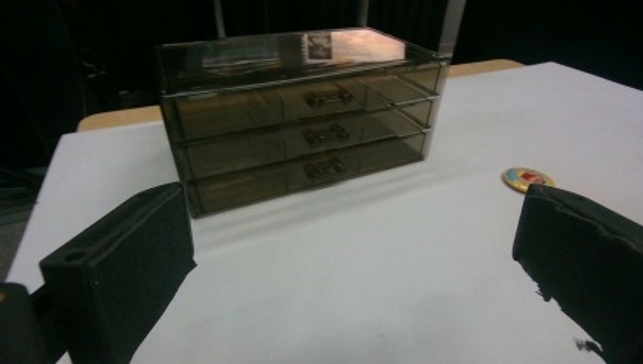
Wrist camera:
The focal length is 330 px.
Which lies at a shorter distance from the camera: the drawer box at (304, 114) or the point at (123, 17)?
the drawer box at (304, 114)
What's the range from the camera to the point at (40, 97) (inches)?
46.7 inches
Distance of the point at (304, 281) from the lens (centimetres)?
21.9 centimetres
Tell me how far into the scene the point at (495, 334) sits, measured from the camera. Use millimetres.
194 millimetres
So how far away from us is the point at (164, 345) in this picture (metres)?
0.183 metres
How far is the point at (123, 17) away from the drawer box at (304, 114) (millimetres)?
1717 millimetres
